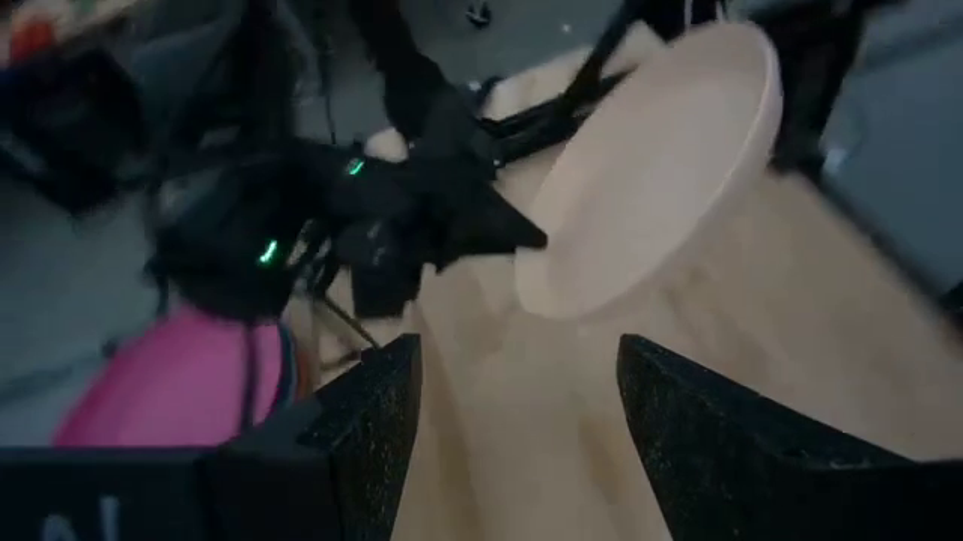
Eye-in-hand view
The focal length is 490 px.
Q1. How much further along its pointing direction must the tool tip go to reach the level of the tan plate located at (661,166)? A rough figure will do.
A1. 20 cm forward.

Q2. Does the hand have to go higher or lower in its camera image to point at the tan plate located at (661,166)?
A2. The gripper should go up.

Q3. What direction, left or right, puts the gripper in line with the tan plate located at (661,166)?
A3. Should be right.

